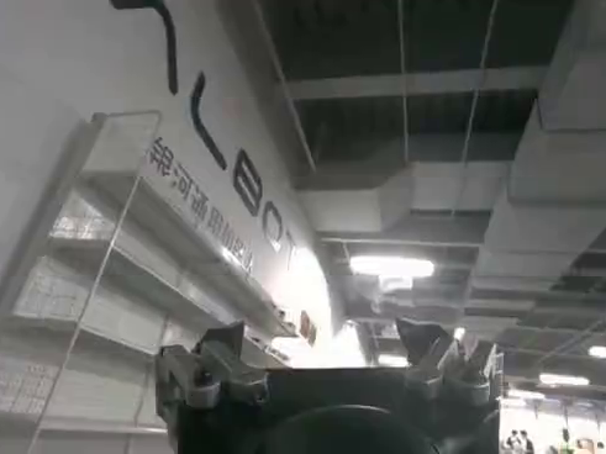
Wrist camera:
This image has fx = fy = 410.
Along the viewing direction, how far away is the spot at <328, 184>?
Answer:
492.6 centimetres
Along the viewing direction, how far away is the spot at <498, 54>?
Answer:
350.1 centimetres
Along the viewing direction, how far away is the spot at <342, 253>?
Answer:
703.2 centimetres
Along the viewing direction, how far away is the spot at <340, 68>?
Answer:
396.0 centimetres
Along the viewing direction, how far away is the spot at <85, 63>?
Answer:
184.1 centimetres
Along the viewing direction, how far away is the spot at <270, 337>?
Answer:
420.6 centimetres
